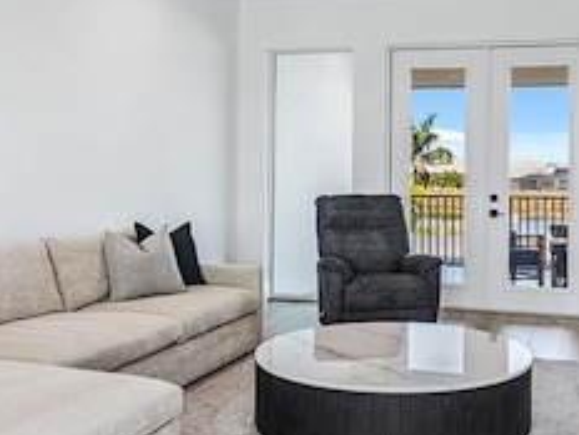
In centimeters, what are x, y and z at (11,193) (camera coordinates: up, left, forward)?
(13, 145, 436)

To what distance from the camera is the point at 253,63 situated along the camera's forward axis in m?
6.77

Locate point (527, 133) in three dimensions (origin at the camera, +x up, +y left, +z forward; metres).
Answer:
(0.68, -1.93, 6.12)

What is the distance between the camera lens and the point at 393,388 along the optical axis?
297 centimetres

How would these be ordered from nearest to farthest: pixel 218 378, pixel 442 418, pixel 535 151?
pixel 442 418 → pixel 218 378 → pixel 535 151

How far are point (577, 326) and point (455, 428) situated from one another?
316 cm

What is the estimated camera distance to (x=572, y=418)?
3538 mm

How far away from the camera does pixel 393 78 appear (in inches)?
254

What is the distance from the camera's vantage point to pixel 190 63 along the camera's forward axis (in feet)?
19.8

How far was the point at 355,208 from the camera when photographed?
5775 millimetres

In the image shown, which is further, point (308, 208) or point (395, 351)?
point (308, 208)

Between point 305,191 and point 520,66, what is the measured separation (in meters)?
2.16

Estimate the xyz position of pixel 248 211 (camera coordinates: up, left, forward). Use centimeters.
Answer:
(6, 32, 682)

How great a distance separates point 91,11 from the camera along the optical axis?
4.93 meters

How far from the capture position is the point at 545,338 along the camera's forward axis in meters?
5.30

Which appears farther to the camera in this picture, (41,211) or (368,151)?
(368,151)

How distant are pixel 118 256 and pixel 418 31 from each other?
315 cm

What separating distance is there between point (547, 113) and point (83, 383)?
450 cm

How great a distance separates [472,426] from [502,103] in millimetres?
3765

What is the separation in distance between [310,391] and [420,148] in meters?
3.78

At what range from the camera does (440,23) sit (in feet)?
20.3

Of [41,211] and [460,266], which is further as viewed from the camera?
[460,266]

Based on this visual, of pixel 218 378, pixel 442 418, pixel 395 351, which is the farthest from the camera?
pixel 218 378
